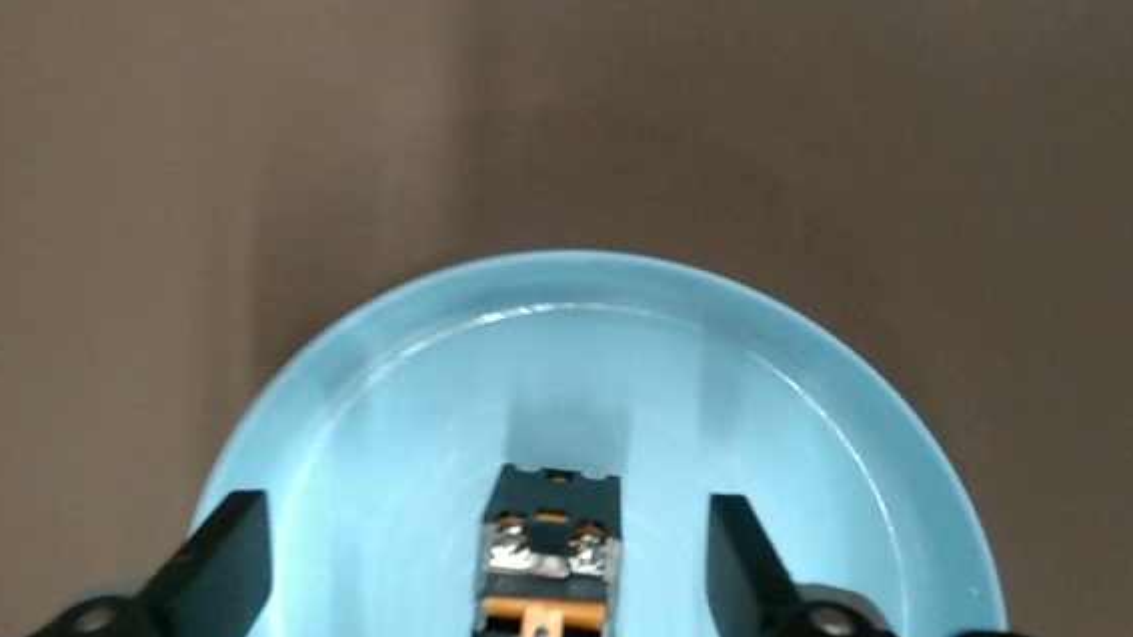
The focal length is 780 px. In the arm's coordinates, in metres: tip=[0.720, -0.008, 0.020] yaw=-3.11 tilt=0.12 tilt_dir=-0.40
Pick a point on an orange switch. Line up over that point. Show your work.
Orange switch: at (543, 599)
Spot straight below the gripper: (490, 540)
Offset right in the image ≈ 0.013 m
Offset up in the image ≈ -0.007 m
Image right, in the arm's axes = (cos(yaw), sin(yaw)) = (cos(-3.11), sin(-3.11)) = (-1.000, -0.032)
Image up, in the arm's axes = (-sin(yaw), cos(yaw)) = (0.032, -1.000)
Move = offset right · image right + offset up · image up = 0.013 · (-1.000, -0.032) + (-0.007) · (0.032, -1.000) = (-0.013, 0.007) m
New position = tip + move = (0.720, -0.008) + (-0.013, 0.007) = (0.707, -0.001) m
Length of the move = √((-0.013)² + 0.007²) = 0.015 m
Lined up before moving (within 0.02 m)? 0.015 < 0.02, so yes
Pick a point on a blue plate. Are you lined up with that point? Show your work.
Blue plate: at (373, 419)
Spot straight below the gripper: (490, 540)
Offset right in the image ≈ -0.032 m
Offset up in the image ≈ 0.020 m
Image right, in the arm's axes = (cos(yaw), sin(yaw)) = (cos(-3.11), sin(-3.11)) = (-1.000, -0.032)
Image up, in the arm's axes = (-sin(yaw), cos(yaw)) = (0.032, -1.000)
Move = offset right · image right + offset up · image up = -0.032 · (-1.000, -0.032) + 0.020 · (0.032, -1.000) = (0.033, -0.019) m
New position = tip + move = (0.720, -0.008) + (0.033, -0.019) = (0.753, -0.027) m
Length of the move = √(0.033² + (-0.019)²) = 0.038 m
Lined up (within 0.02 m)? 0.038 ≥ 0.02, so no
